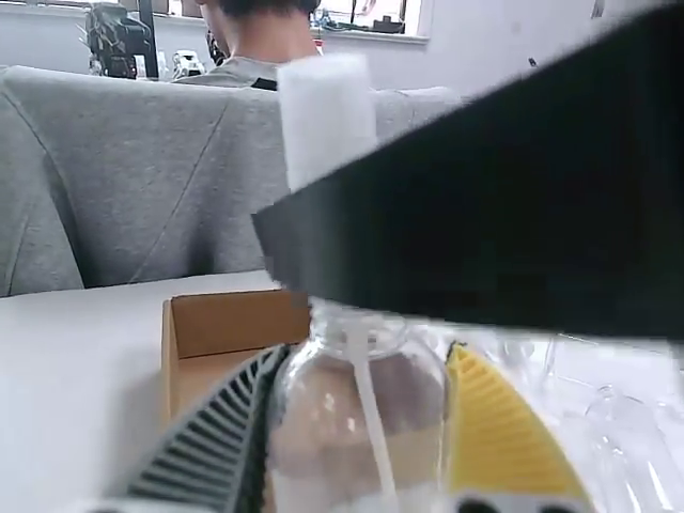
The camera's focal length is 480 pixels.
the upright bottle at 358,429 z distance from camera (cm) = 10.0
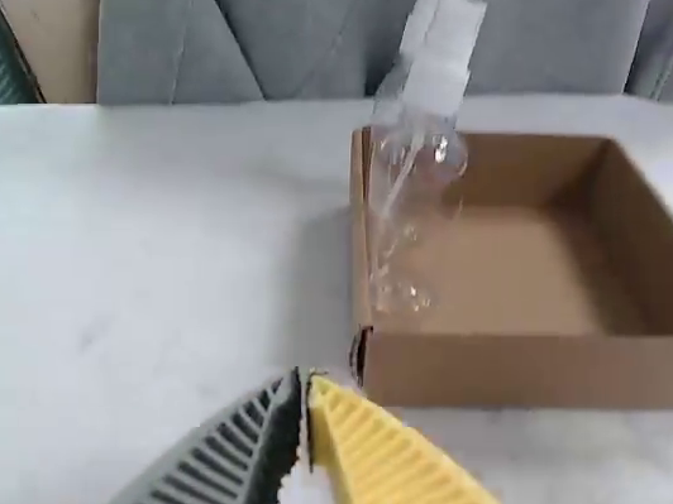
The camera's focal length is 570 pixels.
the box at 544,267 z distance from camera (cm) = 36.5
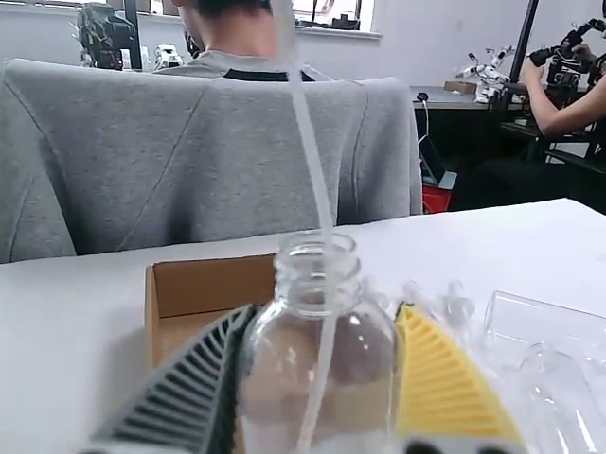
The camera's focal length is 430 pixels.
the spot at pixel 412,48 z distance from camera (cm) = 300.3
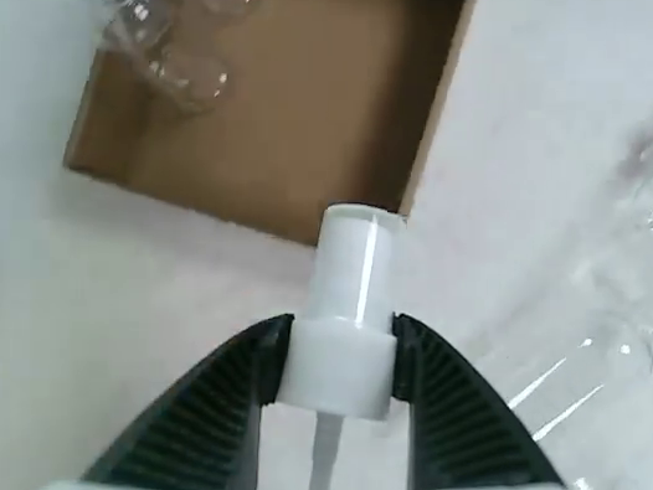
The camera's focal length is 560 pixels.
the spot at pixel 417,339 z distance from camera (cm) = 12.4
